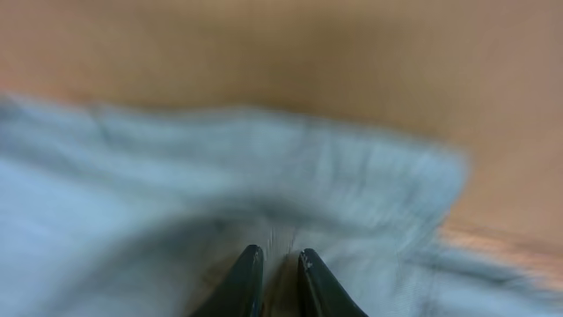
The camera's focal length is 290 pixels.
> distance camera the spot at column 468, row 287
~20.8 cm.
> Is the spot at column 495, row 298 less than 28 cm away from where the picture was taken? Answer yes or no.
Yes.
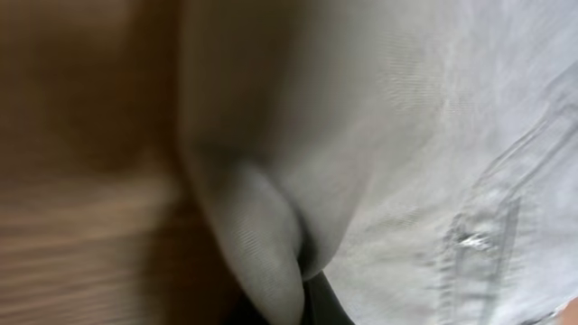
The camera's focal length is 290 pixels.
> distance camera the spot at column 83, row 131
~9.1 cm.
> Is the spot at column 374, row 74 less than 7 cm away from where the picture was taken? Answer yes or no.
No.
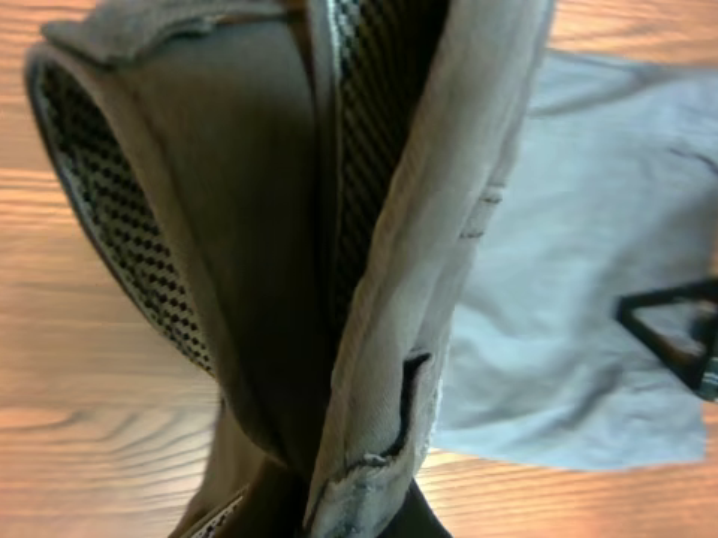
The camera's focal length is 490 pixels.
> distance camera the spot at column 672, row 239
~36.7 cm.
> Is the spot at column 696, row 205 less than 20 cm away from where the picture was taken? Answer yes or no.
No.
